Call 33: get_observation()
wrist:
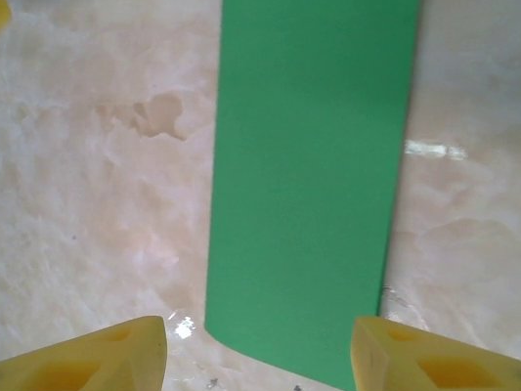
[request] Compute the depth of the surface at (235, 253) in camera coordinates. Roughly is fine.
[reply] 0.22 metres
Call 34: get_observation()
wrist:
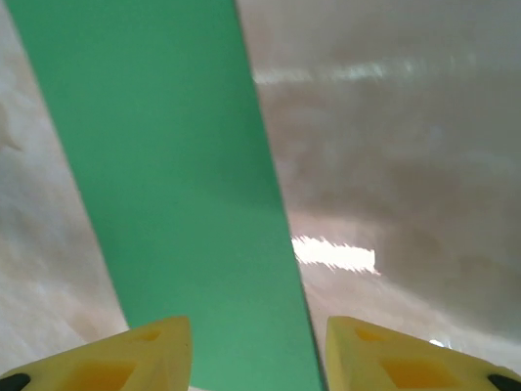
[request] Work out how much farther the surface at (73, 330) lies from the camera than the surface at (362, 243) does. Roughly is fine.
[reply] 0.12 metres
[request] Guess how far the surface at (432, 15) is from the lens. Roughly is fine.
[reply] 0.08 metres
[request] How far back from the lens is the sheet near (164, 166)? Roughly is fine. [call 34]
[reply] 0.13 metres
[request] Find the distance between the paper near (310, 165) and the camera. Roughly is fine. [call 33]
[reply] 0.19 metres
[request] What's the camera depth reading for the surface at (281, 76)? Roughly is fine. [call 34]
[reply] 0.10 metres
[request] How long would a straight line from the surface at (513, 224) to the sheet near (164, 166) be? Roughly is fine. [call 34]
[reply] 0.10 metres
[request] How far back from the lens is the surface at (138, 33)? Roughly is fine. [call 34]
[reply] 0.12 metres
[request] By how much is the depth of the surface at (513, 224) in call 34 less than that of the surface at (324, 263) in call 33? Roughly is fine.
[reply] 0.11 metres
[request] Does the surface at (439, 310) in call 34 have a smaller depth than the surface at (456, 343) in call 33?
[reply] no
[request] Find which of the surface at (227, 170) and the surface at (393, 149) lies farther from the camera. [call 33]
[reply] the surface at (227, 170)
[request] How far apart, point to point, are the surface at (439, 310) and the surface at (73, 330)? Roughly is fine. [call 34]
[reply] 0.20 metres
